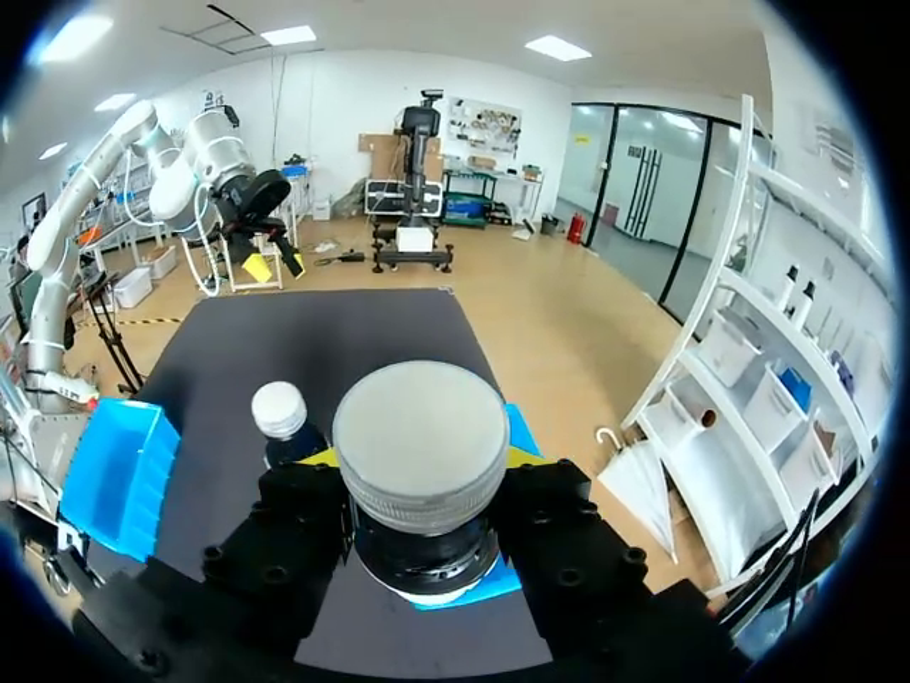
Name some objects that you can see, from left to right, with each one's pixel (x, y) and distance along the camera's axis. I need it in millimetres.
blue plastic bin: [290, 171], 2521 mm
white storage bin: [322, 208], 3566 mm
cardboard box: [388, 151], 3330 mm
cardboard box: [477, 161], 3859 mm
white pegboard: [484, 127], 3574 mm
blue tray: [502, 579], 227 mm
red fire extinguisher: [575, 232], 3916 mm
white storage bin: [673, 421], 1010 mm

